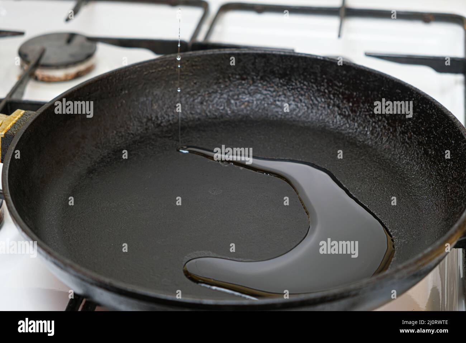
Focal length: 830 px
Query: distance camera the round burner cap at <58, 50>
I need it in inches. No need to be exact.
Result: 32 in.
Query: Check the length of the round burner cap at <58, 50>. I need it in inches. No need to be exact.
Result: Best guess, 3 in.
